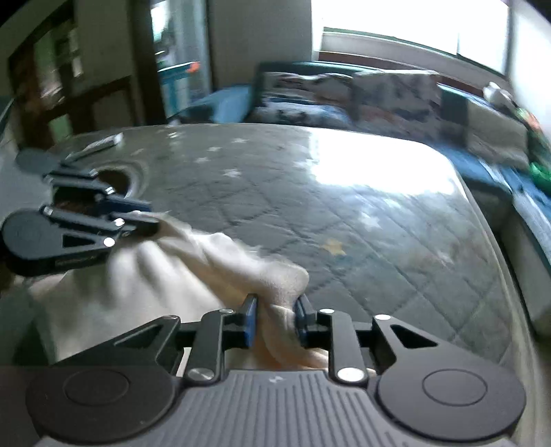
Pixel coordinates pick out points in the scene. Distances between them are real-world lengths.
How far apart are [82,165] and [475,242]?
709 millimetres

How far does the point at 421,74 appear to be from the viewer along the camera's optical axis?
121.0 cm

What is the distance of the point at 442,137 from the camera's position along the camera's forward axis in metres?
1.42

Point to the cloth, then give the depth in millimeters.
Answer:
(165, 275), 157 millimeters

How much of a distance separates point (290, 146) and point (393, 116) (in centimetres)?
137.8

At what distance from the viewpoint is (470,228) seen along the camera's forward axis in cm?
24.9

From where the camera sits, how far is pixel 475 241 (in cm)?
23.2

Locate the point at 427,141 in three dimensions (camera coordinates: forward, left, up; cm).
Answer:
(134.2, -96.9, 62.8)

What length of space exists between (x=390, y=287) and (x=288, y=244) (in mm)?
100

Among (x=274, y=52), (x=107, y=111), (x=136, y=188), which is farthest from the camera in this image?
(x=107, y=111)

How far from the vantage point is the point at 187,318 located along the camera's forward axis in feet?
0.46

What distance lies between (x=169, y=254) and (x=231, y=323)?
0.343ft

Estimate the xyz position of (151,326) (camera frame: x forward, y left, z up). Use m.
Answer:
(0.079, 0.044, -0.031)

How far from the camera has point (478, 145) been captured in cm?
125.2

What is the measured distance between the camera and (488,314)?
6.50 inches

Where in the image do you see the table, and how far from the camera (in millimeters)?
[344,224], 258 millimeters

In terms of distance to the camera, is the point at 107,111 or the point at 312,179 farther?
the point at 107,111

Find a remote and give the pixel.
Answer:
(100,144)

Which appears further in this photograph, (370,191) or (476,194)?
(476,194)

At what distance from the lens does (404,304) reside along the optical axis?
18.4 centimetres
